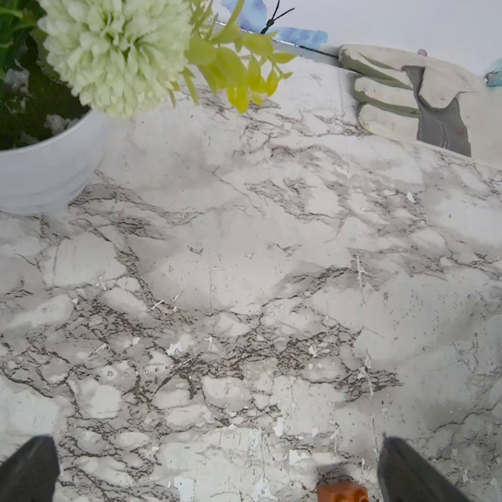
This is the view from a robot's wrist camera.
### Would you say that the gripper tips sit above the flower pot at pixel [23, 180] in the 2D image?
No.

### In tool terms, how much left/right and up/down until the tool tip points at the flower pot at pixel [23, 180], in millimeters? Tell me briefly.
Just 100 millimetres left and 38 millimetres up.

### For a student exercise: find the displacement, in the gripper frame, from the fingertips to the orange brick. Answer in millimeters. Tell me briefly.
95 millimetres right, 175 millimetres down and 87 millimetres forward.

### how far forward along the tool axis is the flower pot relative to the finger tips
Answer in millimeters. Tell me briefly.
119 millimetres forward.

